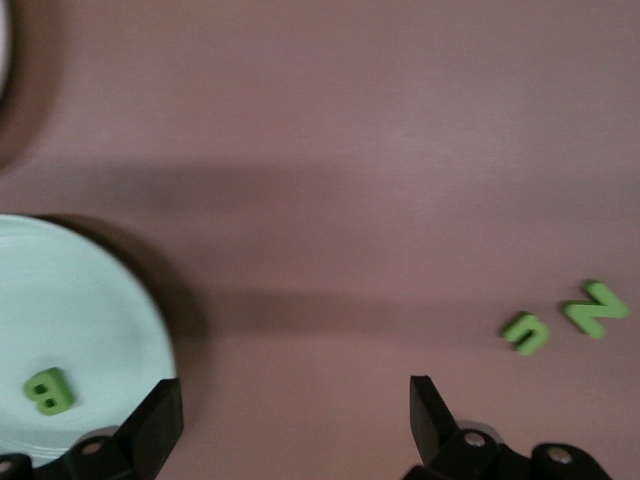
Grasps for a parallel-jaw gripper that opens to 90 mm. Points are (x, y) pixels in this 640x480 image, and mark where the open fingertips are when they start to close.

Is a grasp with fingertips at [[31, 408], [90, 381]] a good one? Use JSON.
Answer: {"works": true}

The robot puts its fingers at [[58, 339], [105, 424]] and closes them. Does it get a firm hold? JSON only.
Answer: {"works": false, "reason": "slips"}

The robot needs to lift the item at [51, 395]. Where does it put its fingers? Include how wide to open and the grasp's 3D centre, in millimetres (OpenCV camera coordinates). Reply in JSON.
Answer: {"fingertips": [[22, 400], [86, 375]], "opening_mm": 52, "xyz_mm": [-189, 103, 270]}

